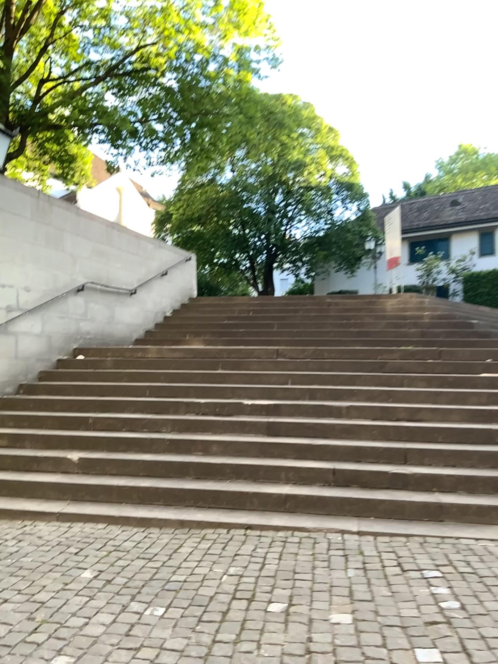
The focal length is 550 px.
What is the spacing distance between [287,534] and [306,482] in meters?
0.66

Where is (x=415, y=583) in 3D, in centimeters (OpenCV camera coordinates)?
(95, 148, 315)

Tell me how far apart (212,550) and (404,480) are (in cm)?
170

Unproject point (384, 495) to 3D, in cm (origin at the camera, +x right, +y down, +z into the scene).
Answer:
(106, 133, 432)

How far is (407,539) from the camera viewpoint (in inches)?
152

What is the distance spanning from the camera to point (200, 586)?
10.4 feet

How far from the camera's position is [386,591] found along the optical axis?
3064mm

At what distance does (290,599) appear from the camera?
299cm

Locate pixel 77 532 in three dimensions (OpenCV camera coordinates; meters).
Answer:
(-1.28, 1.56, 4.15)

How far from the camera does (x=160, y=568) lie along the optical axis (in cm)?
345

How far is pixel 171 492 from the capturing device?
4754mm

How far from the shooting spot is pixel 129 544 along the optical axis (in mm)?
3861

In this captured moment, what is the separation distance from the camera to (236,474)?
15.8ft

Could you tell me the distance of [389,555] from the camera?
11.8 feet
